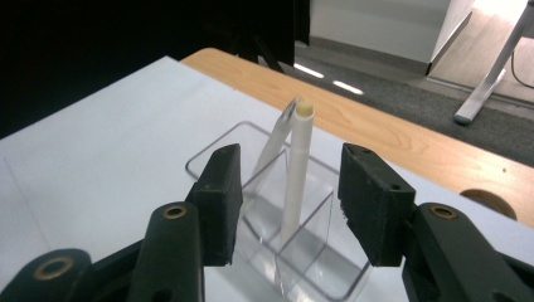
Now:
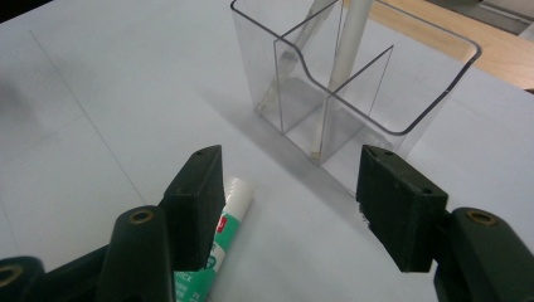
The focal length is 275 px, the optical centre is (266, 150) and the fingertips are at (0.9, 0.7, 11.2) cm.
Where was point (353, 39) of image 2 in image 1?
[297, 188]
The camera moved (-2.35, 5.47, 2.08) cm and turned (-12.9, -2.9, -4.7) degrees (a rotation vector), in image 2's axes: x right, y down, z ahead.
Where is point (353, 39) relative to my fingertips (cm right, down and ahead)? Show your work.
Same point in image 1: (297, 188)
Lens distortion: small
With the camera's turn undone = (297, 188) rotated by (12.9, 2.9, 4.7) degrees = (310, 129)
Parallax in y = 129 − 39 = 90 px
Pixels from centre = 129 − 150 = -21 px
Depth = (focal length × move down − pixels from centre × move ahead) / parallax = (275 × 5.47 − (-21) × 2.08) / 90 = (1504.25 − (-43.68)) / 90 = 1547.93 / 90 = 17.2 cm
Right of the camera = (x − centre x) × depth / focal length = (353 − 266) × 17.2 / 275 = 5.4 cm
Down from the camera = (y − centre y) × depth / focal length = (39 − 150) × 17.2 / 275 = -6.9 cm
Offset = (right, down, depth) − fingertips = (5.4, -6.9, 17.2) − (0.9, 0.7, 11.2) = (4.5, -7.6, 6.0) cm
Is that point where the fingertips would close? no
